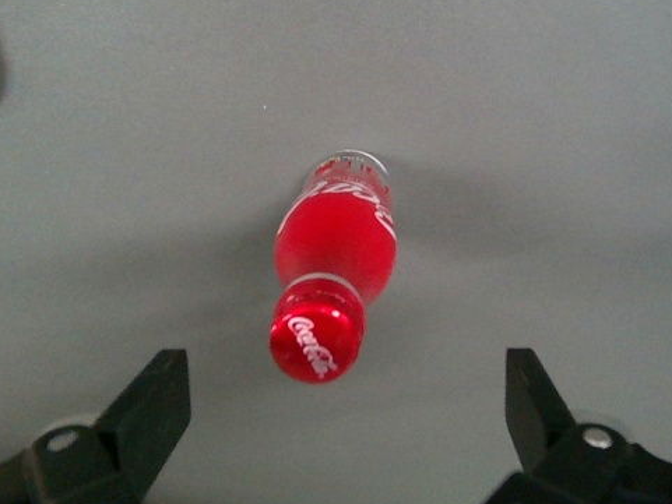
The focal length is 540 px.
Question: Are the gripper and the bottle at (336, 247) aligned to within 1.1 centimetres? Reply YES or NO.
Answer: NO

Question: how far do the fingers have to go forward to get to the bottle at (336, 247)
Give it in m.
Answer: 0.038 metres

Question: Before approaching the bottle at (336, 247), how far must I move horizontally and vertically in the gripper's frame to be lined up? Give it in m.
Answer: 0.004 metres left, 0.023 metres up

